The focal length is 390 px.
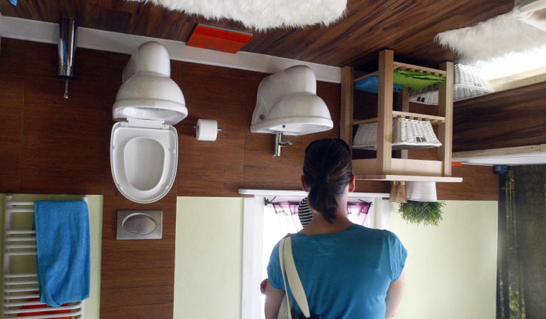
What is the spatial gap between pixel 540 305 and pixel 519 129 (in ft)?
4.23

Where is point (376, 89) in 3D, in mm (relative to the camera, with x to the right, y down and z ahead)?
(648, -442, 2487)

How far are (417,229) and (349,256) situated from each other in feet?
5.94

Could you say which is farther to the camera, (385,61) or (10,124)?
(385,61)

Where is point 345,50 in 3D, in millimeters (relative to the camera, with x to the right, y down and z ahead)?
(402, -613, 2190)

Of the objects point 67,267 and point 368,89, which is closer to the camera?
point 67,267

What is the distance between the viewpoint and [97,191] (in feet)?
6.34

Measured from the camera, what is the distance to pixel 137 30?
1938 mm

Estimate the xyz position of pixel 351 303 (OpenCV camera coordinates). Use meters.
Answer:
(0.25, 0.45, 1.25)

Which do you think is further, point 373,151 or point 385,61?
point 373,151

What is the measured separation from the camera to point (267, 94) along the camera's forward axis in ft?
7.00

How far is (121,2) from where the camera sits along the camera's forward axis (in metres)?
1.60

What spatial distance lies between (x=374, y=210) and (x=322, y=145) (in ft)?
4.98

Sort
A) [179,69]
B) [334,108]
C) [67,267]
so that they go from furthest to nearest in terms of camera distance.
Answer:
[334,108] > [179,69] > [67,267]

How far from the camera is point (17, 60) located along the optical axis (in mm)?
1791

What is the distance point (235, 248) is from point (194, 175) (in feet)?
1.59

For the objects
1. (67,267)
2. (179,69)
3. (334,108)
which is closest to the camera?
(67,267)

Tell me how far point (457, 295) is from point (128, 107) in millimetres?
2754

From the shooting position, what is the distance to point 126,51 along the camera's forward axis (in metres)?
2.00

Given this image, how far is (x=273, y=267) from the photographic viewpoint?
1.35m

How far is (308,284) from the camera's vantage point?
1279mm

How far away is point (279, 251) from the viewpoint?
51.9 inches

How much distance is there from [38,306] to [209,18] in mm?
1560
